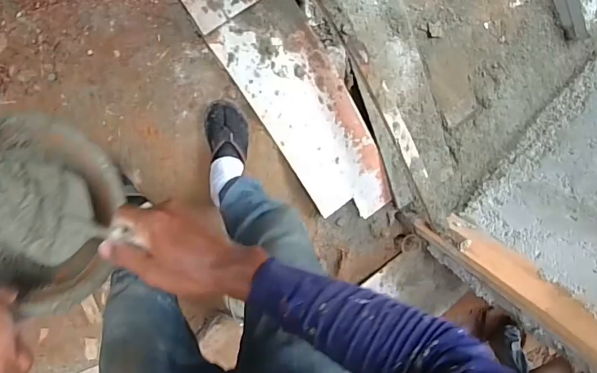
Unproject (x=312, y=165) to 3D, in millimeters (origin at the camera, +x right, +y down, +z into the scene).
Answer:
(41, -62, 1322)

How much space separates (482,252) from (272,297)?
3.076 feet

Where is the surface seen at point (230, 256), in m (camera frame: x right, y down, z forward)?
(-0.063, 0.065, 0.416)

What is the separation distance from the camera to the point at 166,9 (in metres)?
1.022

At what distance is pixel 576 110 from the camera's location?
1493mm

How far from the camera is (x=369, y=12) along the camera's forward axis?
122.3 cm

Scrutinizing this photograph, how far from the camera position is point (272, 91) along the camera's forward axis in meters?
1.180

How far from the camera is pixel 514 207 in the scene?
1319 millimetres

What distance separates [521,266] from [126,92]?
112.5 centimetres

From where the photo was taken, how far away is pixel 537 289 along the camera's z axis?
0.980 meters

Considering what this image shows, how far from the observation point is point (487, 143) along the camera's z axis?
154.4 centimetres

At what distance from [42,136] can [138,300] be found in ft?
1.118

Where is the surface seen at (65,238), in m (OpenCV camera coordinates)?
(-0.231, 0.053, 0.407)

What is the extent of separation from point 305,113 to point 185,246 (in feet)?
2.909

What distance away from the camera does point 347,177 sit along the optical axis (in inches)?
54.24

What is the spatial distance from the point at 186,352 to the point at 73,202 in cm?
36.3

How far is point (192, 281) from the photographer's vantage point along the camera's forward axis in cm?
40.3
